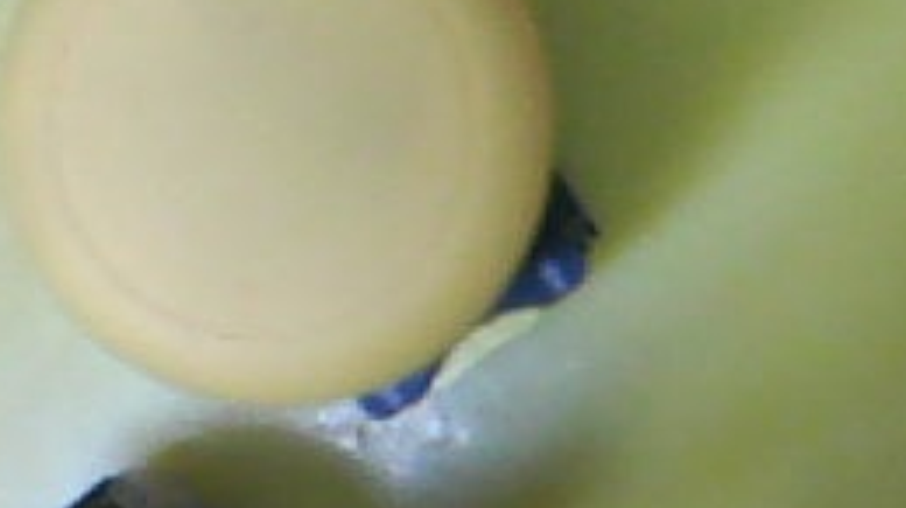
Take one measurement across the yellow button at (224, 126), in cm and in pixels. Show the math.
Real span ≈ 3.9 cm
Edges: (1, 126), (550, 126)
Apparent span = 550 − 1 = 549 px
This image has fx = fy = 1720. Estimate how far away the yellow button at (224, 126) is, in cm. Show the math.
Distance from the camera = focal length × real span / apparent span = 1720 × 3.9 / 549 = 12.2 cm
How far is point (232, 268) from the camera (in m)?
0.122
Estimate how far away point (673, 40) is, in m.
0.191
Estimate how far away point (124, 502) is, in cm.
17.7
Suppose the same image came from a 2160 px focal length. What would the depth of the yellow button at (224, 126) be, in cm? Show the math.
Distance from the camera = focal length × real span / apparent span = 2160 × 3.9 / 549 = 15.3 cm
